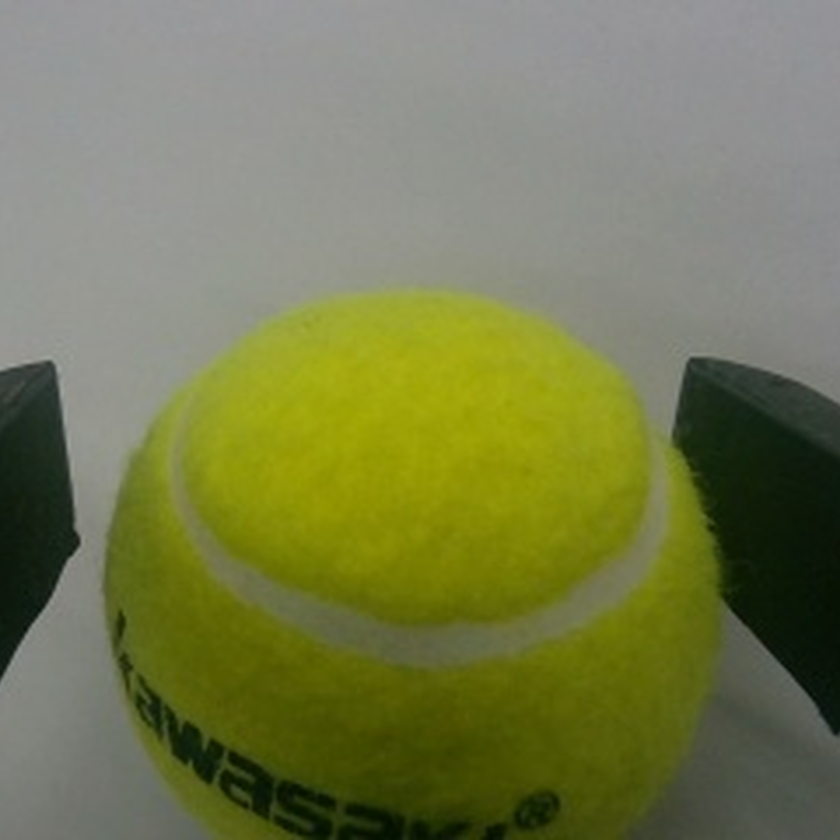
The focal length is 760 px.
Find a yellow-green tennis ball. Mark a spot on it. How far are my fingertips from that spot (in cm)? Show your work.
Where the fingertips would meet: pixel (373, 478), depth ≈ 11.2 cm
Yellow-green tennis ball: pixel (411, 579), depth ≈ 6.1 cm
Ahead = object depth − fingertip depth = 6.1 − 11.2 = -5.1 cm
Right of the fingertips ≈ -0.1 cm
Down from the fingertips ≈ 0.4 cm
Straight-line distance = √(ahead² + right² + down²) = √((-5.1)² + (-0.1)² + 0.4²) = 5.1 cm
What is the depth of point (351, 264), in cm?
14.5
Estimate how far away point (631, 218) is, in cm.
13.5
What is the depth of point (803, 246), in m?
0.126
